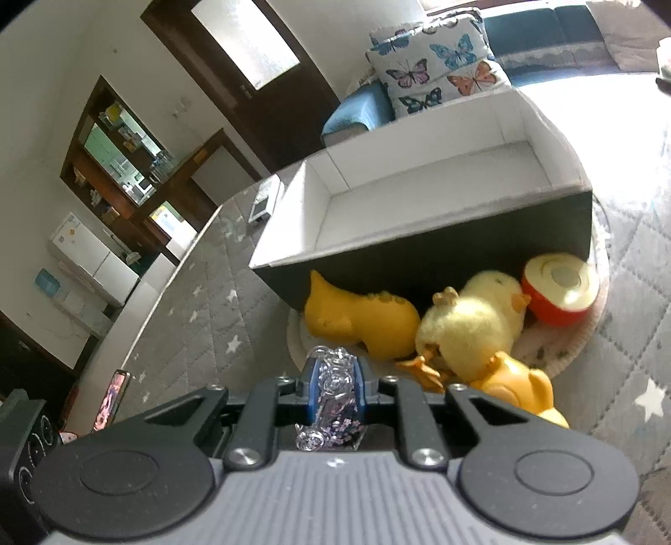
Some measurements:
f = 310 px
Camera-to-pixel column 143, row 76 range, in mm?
1776 millimetres
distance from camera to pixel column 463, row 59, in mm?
1056 millimetres
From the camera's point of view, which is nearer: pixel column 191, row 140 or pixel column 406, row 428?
Pixel column 406, row 428
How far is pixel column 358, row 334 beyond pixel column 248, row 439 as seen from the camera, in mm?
149 millimetres
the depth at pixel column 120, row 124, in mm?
2354 millimetres
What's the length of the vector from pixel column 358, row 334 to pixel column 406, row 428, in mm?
143 millimetres
